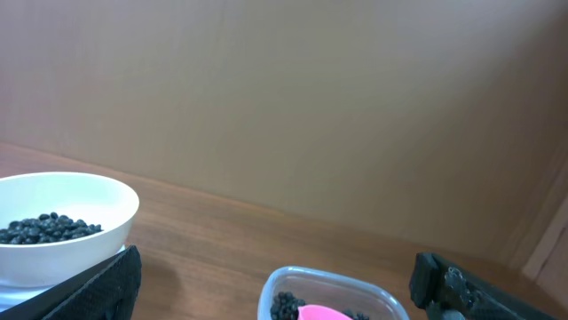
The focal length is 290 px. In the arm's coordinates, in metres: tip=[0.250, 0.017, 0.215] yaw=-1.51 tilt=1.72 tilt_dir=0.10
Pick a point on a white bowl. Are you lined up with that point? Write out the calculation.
White bowl: at (87, 196)
Spot straight below the gripper: below the image
Error right in the image ≈ -0.240 m
Error up in the image ≈ 0.276 m
Image right, in the arm's axes = (cos(yaw), sin(yaw)) = (cos(-1.51), sin(-1.51)) = (0.061, -0.998)
Image up, in the arm's axes = (-sin(yaw), cos(yaw)) = (0.998, 0.061)
Move = error right * image right + error up * image up = -0.240 * (0.061, -0.998) + 0.276 * (0.998, 0.061) = (0.261, 0.256) m
New position = tip + move = (0.250, 0.017) + (0.261, 0.256) = (0.511, 0.273) m
Distance to move = sqrt(0.261^2 + 0.256^2) = 0.366 m
Lined up (within 0.02 m)? 0.366 >= 0.02, so no
